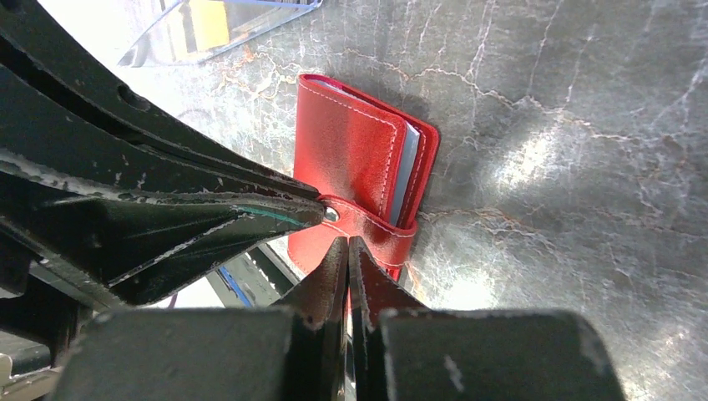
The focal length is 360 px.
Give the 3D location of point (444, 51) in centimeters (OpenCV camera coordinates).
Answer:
(3.2, -5.3, 12.6)

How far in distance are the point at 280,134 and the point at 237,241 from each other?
103 mm

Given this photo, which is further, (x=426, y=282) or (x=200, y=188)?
(x=426, y=282)

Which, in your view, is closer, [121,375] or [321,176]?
[121,375]

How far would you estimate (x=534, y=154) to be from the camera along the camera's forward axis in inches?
4.37

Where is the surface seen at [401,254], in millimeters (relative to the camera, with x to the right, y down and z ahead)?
(20, 22, 149)

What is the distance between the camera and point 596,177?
100 mm

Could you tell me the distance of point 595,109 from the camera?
3.77 inches

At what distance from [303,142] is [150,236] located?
78mm

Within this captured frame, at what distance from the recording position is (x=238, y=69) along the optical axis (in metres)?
0.252

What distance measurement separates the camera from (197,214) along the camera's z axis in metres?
0.121

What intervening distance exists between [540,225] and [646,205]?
28mm

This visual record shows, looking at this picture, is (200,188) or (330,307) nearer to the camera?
(330,307)

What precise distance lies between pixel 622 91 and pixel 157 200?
0.124 metres

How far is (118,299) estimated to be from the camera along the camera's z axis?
119 mm

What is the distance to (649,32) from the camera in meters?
0.084

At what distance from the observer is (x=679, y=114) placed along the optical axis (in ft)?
0.274
